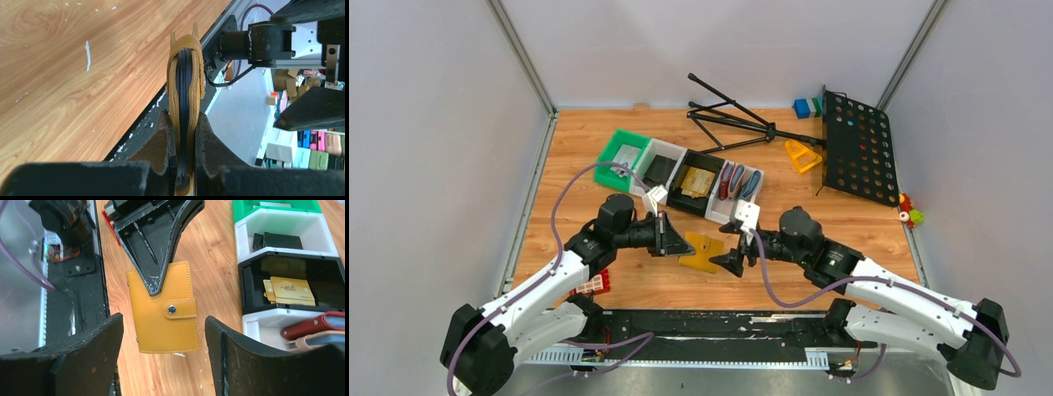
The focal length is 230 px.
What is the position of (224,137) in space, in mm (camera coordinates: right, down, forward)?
(130, 97, 575)

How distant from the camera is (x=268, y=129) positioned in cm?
91.5

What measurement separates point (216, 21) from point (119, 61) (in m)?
0.302

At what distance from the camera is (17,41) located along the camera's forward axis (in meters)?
0.211

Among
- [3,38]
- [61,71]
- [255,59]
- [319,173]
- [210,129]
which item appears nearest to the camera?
[319,173]

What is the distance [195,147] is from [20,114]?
0.635 ft

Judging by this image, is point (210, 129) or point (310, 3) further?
point (310, 3)

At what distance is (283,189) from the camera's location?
0.031 meters

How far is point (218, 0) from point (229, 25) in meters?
0.064

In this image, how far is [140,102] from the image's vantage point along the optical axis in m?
0.337

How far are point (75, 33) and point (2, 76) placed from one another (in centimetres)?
8.1

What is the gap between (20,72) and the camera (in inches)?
8.48

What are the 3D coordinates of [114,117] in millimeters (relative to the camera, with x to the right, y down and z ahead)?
(-73, 24, 303)

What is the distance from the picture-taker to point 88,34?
264mm

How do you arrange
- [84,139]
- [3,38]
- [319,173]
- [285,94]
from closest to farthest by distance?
[319,173] → [3,38] → [84,139] → [285,94]

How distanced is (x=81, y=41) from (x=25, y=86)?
0.073 m

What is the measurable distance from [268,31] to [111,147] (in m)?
0.334

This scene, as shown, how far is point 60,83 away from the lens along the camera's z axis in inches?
9.61

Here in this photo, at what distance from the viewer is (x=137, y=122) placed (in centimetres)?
33.6

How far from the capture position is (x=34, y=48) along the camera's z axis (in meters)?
0.222

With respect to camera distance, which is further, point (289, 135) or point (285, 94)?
point (285, 94)

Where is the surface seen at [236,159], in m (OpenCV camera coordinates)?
(0.021, 0.020, 0.076)

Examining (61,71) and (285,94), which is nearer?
(61,71)
